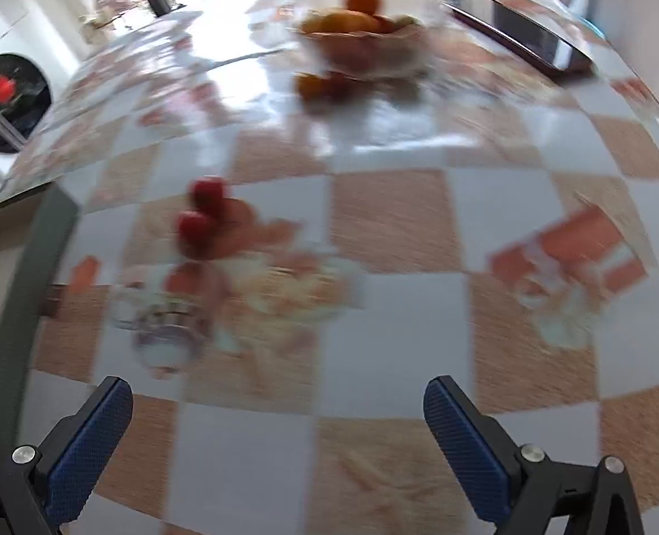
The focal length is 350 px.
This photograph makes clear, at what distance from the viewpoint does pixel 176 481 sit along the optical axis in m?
0.126

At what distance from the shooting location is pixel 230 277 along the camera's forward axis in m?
0.172

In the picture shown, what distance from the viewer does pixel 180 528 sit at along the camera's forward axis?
4.51 inches

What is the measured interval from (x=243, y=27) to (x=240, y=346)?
36.6cm

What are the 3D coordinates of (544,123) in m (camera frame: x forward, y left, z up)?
(0.189, -0.150, 0.098)

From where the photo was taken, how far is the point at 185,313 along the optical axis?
0.166m

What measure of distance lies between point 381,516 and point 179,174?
232mm

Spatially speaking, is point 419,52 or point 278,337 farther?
point 419,52

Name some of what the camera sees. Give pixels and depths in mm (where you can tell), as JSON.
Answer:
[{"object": "dark phone", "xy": [528, 38], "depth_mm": 227}, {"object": "clear bowl", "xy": [365, 32]}]

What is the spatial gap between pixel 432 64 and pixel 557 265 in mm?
180

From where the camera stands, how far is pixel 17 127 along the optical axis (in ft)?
3.004

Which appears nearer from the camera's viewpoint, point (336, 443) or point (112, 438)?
point (112, 438)

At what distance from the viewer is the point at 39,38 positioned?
0.930m

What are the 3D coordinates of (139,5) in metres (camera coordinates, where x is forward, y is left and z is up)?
(1.131, 0.846, 1.302)

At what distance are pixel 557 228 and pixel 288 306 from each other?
5.74 inches

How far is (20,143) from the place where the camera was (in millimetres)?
824

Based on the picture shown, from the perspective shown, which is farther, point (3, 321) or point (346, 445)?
point (3, 321)

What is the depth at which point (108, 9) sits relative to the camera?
0.965 meters
